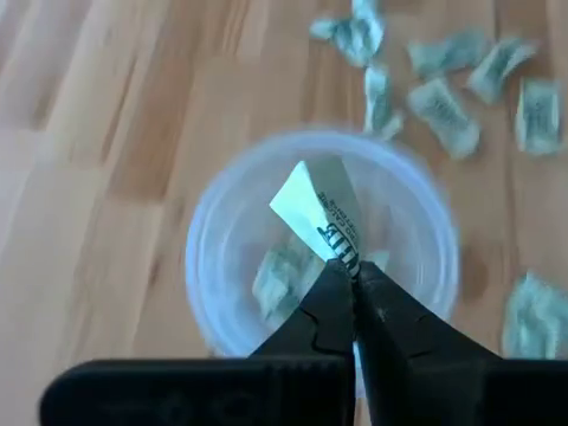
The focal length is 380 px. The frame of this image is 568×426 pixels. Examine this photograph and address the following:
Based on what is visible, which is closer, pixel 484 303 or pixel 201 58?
pixel 484 303

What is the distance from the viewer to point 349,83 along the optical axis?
10.76 inches

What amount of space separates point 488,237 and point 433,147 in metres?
0.070

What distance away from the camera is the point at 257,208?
17.7 cm

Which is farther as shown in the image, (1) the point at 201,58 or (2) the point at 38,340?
(1) the point at 201,58

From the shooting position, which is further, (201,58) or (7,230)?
(201,58)

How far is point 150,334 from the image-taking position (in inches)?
8.89

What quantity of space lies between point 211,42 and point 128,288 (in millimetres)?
184

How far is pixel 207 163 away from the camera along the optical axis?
25.9 centimetres

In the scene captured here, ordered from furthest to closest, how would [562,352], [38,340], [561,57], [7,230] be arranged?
[561,57]
[7,230]
[38,340]
[562,352]

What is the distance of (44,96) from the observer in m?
0.282

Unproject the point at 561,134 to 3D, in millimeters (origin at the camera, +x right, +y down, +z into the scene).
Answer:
(196, -56, 251)

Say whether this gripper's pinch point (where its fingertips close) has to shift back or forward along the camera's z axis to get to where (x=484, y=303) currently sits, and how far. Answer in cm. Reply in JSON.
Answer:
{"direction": "forward", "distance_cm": 11.1}

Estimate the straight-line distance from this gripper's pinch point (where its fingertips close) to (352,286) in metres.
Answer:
0.020

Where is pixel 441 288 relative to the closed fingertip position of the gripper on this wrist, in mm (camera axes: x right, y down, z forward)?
(40, 9, 34)

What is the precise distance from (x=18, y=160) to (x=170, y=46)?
0.421 ft

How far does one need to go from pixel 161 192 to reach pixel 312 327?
0.207 m

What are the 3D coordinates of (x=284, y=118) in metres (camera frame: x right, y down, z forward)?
(0.001, -0.065, 0.267)

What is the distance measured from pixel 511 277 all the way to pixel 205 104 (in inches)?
9.11

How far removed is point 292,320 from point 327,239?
0.135 feet

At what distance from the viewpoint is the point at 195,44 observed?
291 millimetres

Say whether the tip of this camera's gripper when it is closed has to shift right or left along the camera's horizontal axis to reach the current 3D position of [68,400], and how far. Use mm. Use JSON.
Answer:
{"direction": "left", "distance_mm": 41}

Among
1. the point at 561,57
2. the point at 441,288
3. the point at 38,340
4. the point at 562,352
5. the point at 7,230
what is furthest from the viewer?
the point at 561,57

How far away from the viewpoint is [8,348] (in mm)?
228

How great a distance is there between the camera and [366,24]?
279 millimetres

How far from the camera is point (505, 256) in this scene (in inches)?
8.95

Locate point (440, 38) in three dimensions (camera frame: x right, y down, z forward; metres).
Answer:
(0.120, -0.133, 0.282)
